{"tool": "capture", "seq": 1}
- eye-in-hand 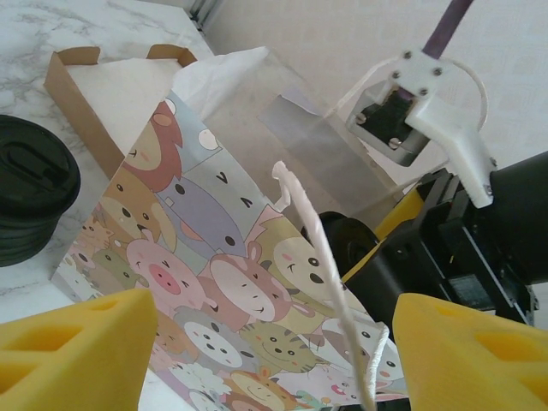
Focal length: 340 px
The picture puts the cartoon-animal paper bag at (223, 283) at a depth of 19.4 centimeters.
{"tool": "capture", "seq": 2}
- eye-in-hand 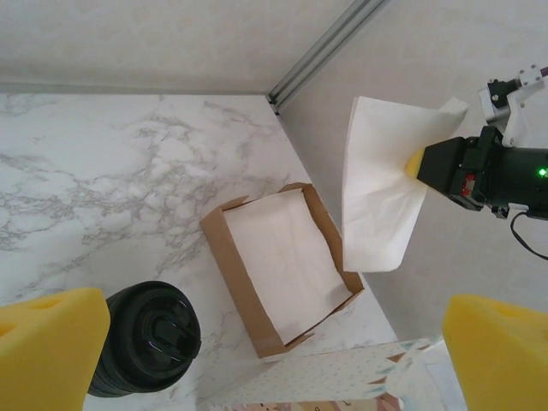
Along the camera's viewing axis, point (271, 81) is 72.4 centimeters out.
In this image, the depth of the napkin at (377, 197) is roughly 38.2 centimeters.
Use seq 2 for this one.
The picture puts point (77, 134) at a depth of 42.2 centimeters.
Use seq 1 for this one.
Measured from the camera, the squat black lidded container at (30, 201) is 23.4 centimeters away.
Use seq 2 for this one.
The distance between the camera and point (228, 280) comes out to 45.4 centimeters.
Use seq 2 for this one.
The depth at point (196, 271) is 44.3 centimeters.
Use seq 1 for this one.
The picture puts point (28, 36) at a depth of 41.9 centimeters.
